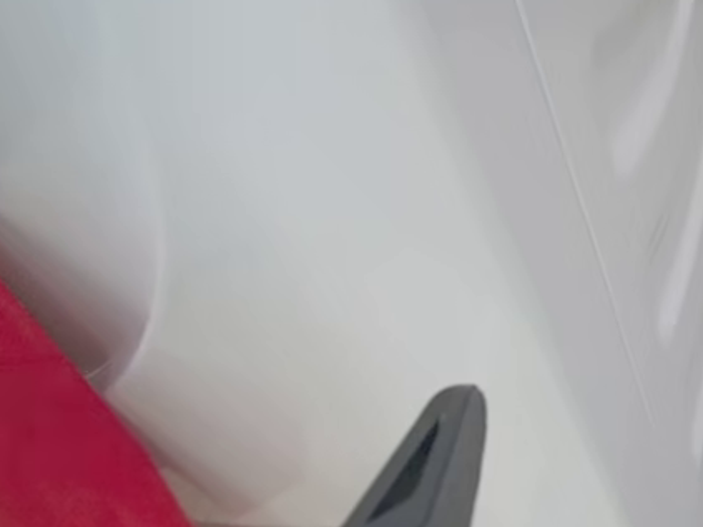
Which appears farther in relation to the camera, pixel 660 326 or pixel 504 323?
pixel 660 326

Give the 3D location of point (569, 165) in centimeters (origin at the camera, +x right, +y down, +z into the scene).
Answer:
(6.8, -3.2, 25.9)

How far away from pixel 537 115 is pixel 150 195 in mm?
114

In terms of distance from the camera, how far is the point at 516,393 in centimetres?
26.1

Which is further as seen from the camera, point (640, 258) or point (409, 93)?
point (640, 258)

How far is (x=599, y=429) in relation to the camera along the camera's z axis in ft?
0.898

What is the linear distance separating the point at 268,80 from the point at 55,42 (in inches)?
2.68

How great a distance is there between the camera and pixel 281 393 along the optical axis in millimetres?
316

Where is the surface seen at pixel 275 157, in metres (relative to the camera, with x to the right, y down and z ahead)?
(-0.018, -0.027, 0.232)

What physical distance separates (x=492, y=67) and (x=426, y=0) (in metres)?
0.034

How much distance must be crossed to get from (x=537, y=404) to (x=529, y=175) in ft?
0.256

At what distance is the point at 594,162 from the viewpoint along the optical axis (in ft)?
0.915

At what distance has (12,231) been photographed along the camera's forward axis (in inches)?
12.54

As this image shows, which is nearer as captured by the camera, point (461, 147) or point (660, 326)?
point (461, 147)

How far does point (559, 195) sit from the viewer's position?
250mm

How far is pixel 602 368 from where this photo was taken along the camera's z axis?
28.0 centimetres

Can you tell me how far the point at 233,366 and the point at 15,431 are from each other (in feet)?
0.231

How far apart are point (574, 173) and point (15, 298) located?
20.8 centimetres

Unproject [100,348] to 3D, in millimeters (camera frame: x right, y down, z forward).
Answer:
(-89, 33, 342)

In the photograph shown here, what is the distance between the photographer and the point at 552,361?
9.69 inches

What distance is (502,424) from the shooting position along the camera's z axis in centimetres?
27.6
